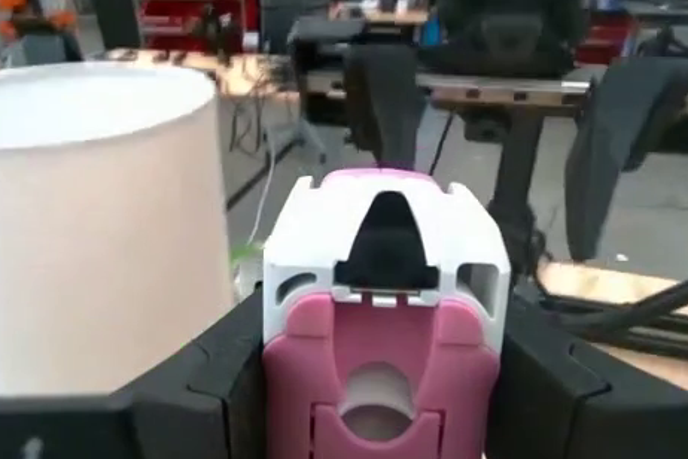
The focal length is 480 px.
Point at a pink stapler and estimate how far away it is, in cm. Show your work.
Pixel: (387, 260)
Opposite edges: (264, 327), (502, 327)
Span in the image = 502 - 264 = 238 px
Physical span ≈ 3.6 cm
Distance from the camera = focal length · physical span / span in the image = 480 · 3.6 / 238 = 7.3 cm
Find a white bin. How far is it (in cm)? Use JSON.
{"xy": [57, 157], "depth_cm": 18.9}
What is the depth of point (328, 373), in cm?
7.3
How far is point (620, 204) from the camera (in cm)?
286.1
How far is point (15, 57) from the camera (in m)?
2.39
